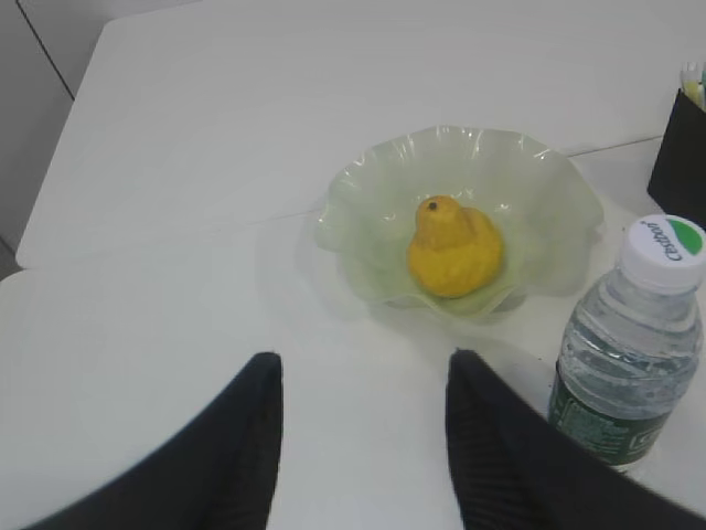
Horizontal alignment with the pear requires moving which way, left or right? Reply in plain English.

To center on the pear, the arm must translate right.

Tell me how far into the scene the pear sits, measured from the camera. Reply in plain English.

The pear appears at a camera distance of 39.6 centimeters.

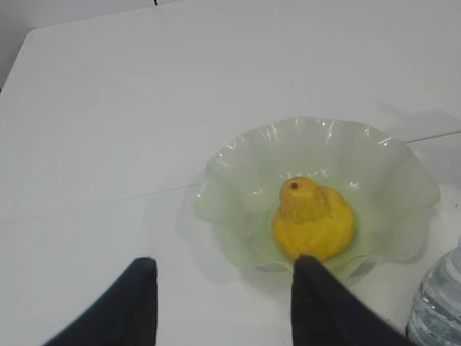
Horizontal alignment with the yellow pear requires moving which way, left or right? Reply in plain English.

To center on the yellow pear, the arm must translate right.

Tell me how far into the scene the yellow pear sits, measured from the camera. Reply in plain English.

The yellow pear appears at a camera distance of 38.0 centimeters.

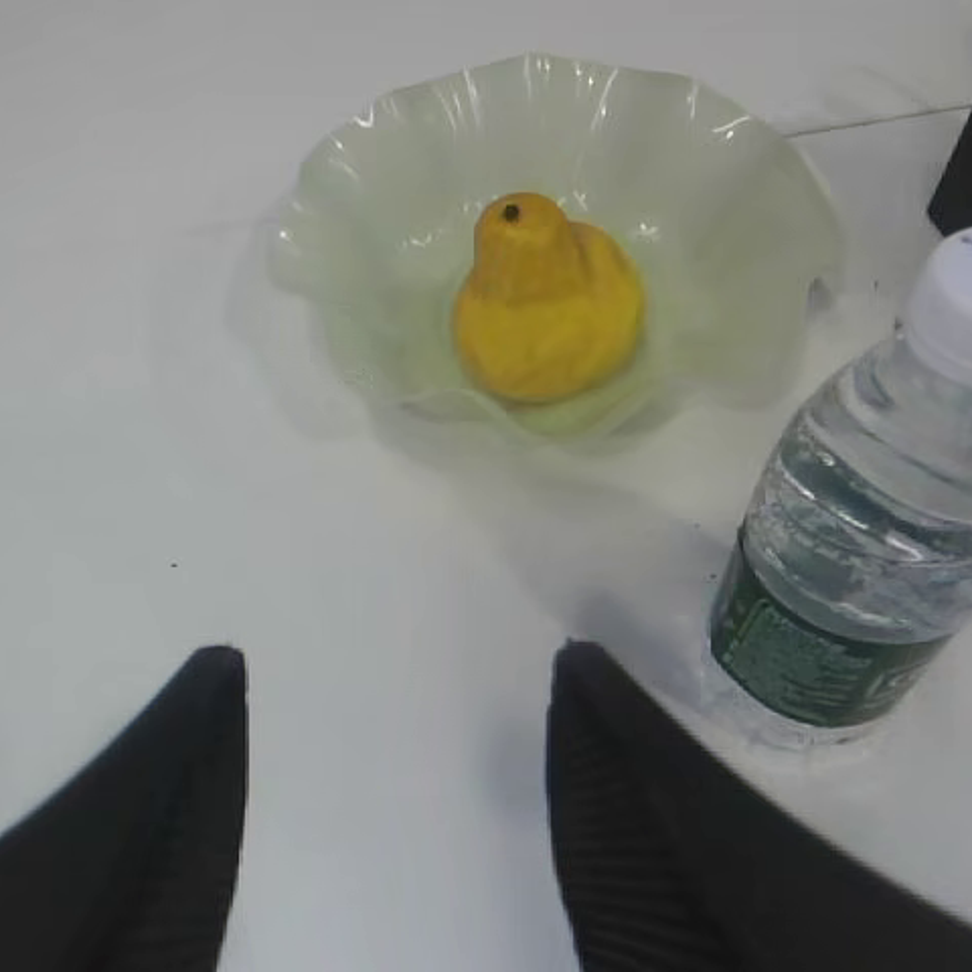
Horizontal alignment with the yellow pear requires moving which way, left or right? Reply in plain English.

To center on the yellow pear, the arm must translate right.

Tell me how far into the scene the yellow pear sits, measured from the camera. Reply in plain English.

The yellow pear appears at a camera distance of 36.4 centimeters.

